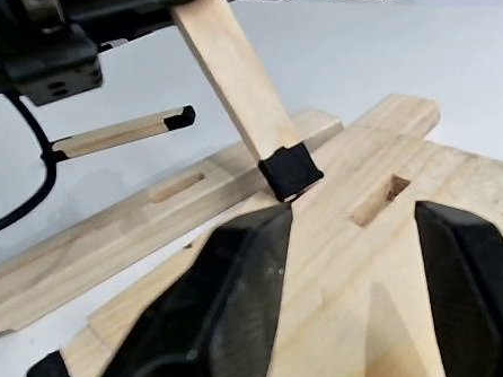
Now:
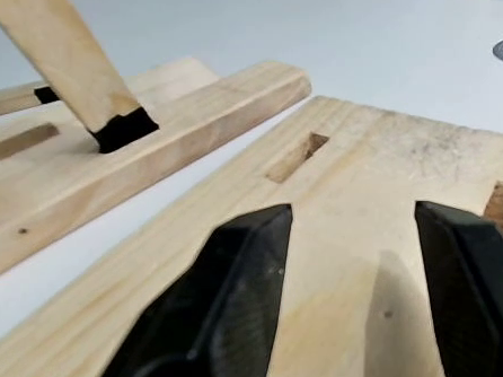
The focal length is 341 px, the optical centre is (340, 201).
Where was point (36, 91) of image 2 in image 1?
[165, 120]
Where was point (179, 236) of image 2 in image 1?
hidden
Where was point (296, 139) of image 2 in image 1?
[378, 181]
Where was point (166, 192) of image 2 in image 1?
hidden
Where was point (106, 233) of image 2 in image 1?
hidden
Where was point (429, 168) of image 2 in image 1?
out of view
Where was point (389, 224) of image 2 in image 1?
hidden
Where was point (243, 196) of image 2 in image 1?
[330, 239]
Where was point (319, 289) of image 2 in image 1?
[396, 342]
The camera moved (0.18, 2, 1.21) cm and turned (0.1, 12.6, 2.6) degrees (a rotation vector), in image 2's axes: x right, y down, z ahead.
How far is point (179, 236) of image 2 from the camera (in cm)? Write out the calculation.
In image 1: hidden, so can't triangulate
Depth by eye ≈ 12.1 cm
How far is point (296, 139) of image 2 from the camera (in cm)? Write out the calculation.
In image 1: (378, 181)
Lens distortion: small
Without the rotation = (378, 181) rotated by (-0.1, -12.6, -2.6) degrees = (302, 182)
Shift in y = 182 - 139 = 43 px
Pixels from centre = 182 - 201 = -19 px
Depth = (focal length × move down - pixels from centre × move ahead) / shift = (341 × 2 - (-19) × 1.21) / 43 = (682 - (-22.99)) / 43 = 704.99 / 43 = 16.4 cm
